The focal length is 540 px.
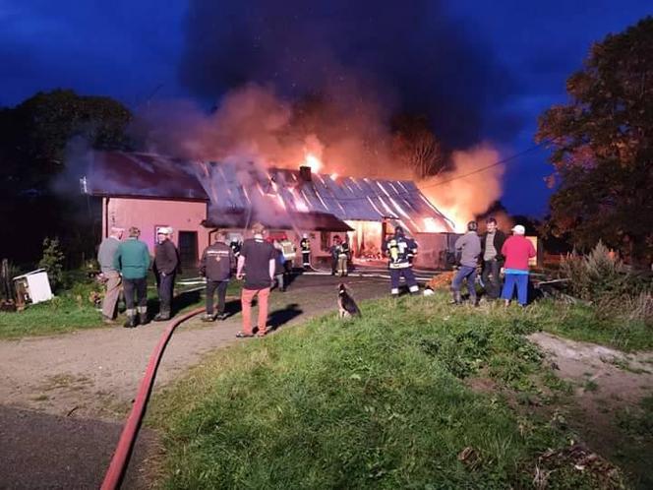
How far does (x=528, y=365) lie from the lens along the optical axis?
6.31 meters

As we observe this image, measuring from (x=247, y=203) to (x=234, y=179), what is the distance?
2.48 m

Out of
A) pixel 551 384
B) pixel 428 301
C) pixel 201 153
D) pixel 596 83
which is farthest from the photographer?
pixel 201 153

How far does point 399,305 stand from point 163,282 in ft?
14.6

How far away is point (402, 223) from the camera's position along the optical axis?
109ft

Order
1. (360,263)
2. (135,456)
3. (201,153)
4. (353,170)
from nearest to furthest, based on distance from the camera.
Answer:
1. (135,456)
2. (360,263)
3. (201,153)
4. (353,170)

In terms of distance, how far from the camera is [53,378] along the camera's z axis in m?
6.27

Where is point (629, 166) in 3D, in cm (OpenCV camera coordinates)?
(1297, -334, 2305)

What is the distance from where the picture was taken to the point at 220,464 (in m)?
3.69

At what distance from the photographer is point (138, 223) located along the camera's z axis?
2466cm

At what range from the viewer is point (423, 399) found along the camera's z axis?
185 inches

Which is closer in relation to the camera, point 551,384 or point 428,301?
point 551,384

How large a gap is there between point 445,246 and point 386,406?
2765 cm

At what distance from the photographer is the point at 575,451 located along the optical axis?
3838 mm

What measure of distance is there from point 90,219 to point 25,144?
8.37 metres

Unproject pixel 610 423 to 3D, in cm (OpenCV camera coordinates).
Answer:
(267, 168, 507)

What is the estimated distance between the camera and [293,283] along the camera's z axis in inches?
696

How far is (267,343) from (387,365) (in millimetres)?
2340

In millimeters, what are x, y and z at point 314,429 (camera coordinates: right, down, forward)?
(-95, 1421, 4156)

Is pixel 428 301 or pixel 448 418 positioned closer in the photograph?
pixel 448 418

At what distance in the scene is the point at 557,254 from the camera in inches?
1532

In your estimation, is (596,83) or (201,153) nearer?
(596,83)

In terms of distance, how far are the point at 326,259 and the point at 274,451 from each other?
24611 millimetres
